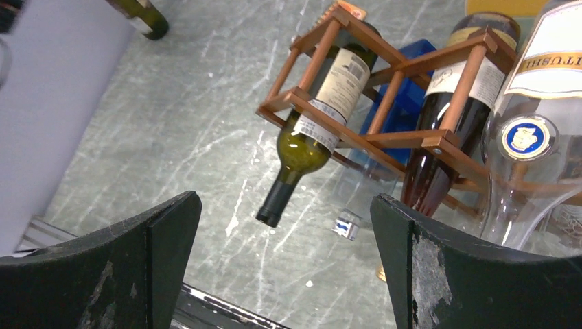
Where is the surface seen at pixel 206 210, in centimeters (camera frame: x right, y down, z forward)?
(-17.4, 9.2, 57.5)

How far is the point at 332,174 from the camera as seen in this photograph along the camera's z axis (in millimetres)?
522

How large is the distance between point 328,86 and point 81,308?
1.079 ft

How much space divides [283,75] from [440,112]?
0.704 feet

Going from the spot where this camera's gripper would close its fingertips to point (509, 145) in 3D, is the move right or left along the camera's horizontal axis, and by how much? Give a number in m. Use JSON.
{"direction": "right", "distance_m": 0.171}

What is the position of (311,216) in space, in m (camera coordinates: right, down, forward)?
(0.025, 0.092, 0.508)

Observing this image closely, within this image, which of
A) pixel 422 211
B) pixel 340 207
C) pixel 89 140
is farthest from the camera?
pixel 89 140

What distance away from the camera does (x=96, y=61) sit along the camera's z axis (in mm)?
777

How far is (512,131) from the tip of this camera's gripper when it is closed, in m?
0.195

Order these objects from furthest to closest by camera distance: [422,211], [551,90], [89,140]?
[89,140], [422,211], [551,90]

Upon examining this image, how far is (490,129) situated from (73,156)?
883 millimetres

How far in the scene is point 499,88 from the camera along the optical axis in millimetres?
313

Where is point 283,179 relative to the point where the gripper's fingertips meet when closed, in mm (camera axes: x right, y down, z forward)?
(-10, 2, 222)

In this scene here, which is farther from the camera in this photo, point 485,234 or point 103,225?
point 103,225

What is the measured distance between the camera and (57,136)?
724 millimetres

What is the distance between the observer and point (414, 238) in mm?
97

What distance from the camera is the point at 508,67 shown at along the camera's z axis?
0.298m

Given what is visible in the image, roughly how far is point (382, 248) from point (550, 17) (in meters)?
0.258

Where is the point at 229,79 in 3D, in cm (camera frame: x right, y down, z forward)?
(-14.9, -18.8, 66.5)

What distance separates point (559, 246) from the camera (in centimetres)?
27.0

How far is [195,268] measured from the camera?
21.36 inches

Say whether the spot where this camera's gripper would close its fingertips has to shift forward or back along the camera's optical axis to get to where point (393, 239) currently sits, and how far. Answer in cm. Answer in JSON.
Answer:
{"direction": "back", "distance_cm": 3.3}

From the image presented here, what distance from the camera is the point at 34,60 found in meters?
0.659

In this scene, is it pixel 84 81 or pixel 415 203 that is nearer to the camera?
pixel 415 203

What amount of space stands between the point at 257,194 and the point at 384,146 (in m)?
0.287

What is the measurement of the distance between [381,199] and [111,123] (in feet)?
2.608

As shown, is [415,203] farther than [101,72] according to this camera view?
No
